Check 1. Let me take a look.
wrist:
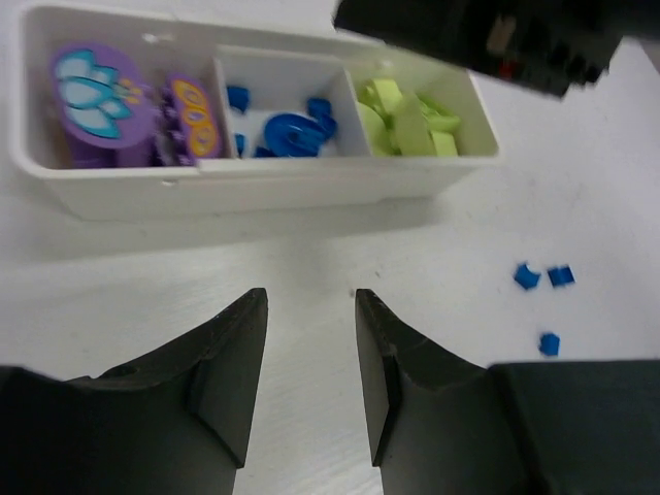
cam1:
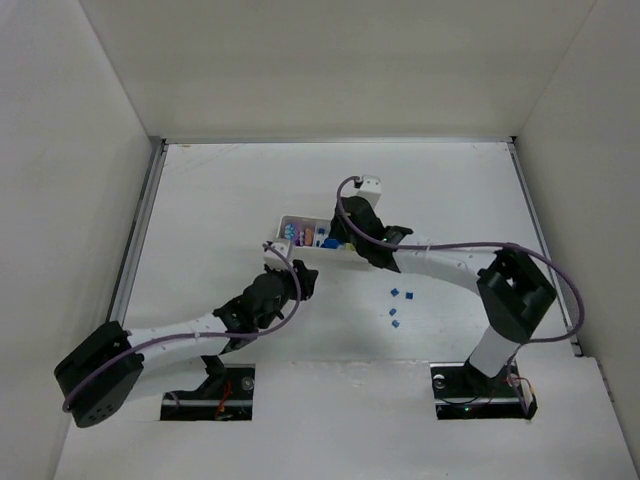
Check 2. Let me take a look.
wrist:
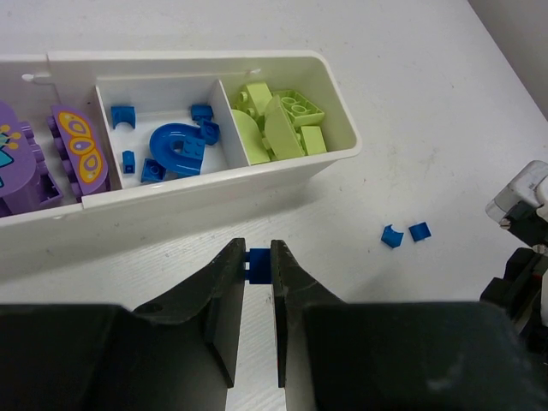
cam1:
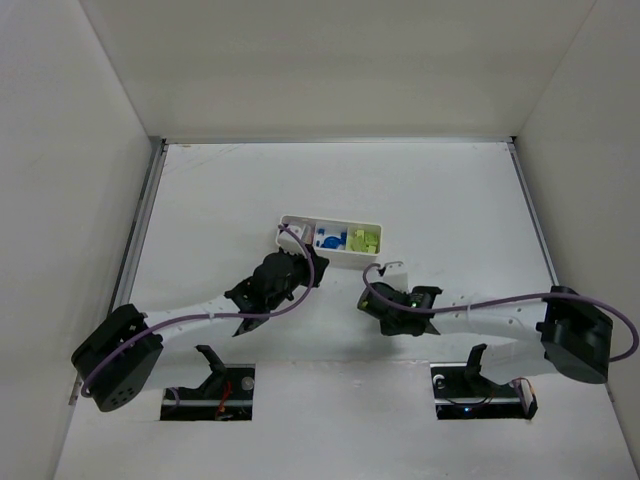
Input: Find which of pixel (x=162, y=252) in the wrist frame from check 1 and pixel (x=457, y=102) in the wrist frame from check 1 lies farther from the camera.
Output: pixel (x=457, y=102) in the wrist frame from check 1
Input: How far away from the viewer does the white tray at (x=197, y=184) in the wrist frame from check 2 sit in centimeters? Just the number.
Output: 19.8
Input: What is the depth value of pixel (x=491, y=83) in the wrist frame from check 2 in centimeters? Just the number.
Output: 49.8
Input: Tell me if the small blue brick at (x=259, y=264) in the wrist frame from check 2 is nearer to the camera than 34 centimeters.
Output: Yes
